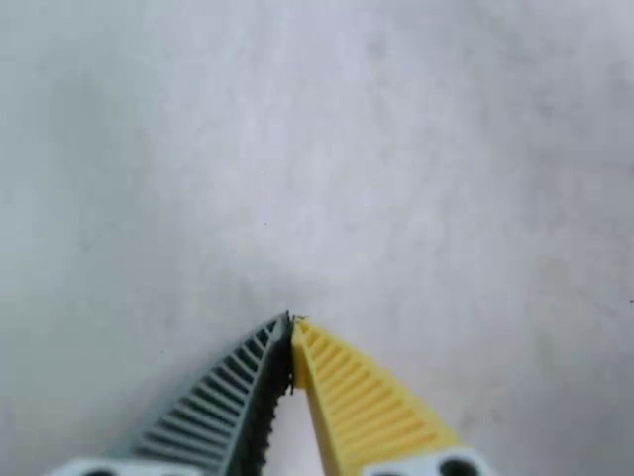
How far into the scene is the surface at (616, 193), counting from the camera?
14.5cm.
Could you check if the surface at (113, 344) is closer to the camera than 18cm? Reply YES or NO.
YES.
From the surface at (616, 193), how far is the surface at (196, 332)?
14.3cm.
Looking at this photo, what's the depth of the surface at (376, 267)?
14.5cm.
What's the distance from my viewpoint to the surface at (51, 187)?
15.7cm.
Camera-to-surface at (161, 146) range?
15.8cm.
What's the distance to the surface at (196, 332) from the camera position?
14.4cm.
